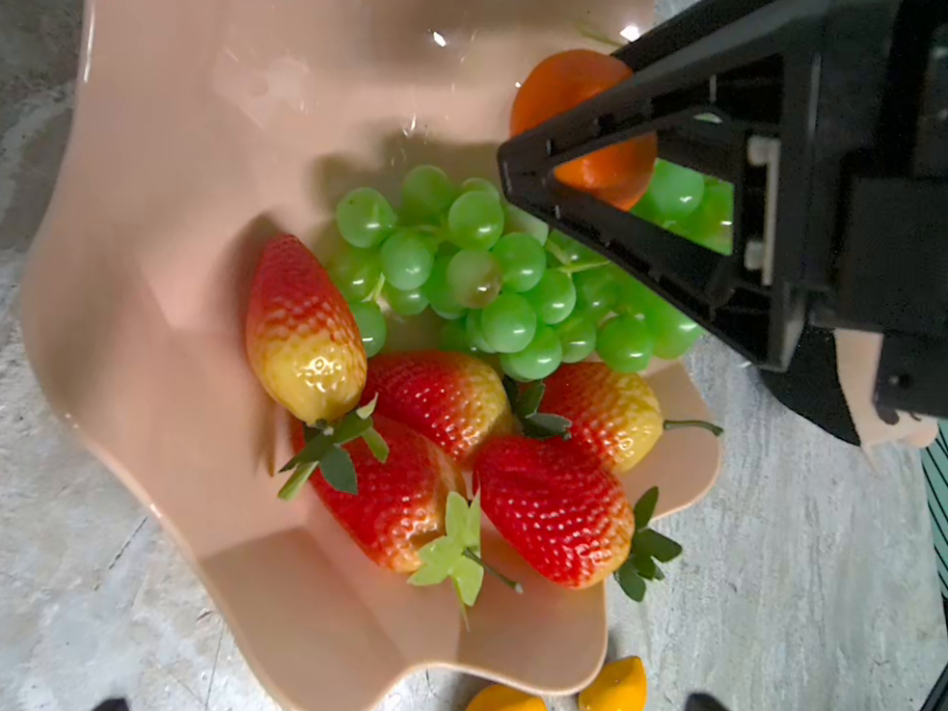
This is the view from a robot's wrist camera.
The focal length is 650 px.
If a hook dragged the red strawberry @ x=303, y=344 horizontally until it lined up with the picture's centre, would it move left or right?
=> Right.
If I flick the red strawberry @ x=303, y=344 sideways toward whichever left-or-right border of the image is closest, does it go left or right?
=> Left.
